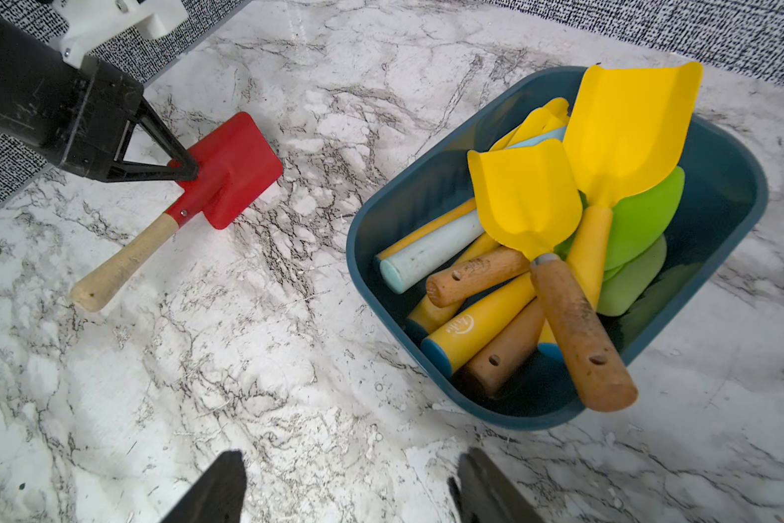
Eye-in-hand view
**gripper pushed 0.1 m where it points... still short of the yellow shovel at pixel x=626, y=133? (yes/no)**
yes

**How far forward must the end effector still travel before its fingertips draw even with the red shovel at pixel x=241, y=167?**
Ignoring sideways offset, the red shovel at pixel x=241, y=167 is ahead of the fingertips along the gripper's pointing direction by 0.254 m.

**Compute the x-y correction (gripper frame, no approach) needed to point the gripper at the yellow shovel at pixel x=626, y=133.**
In the gripper's own frame, pointing the fingers straight at the yellow shovel at pixel x=626, y=133 calls for a shift of 0.194 m to the right and 0.070 m up.

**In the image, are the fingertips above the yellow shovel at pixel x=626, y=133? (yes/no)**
No.

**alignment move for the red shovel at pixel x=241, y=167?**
The planar move that aligns the end effector with the red shovel at pixel x=241, y=167 is 0.102 m to the left and 0.038 m up.

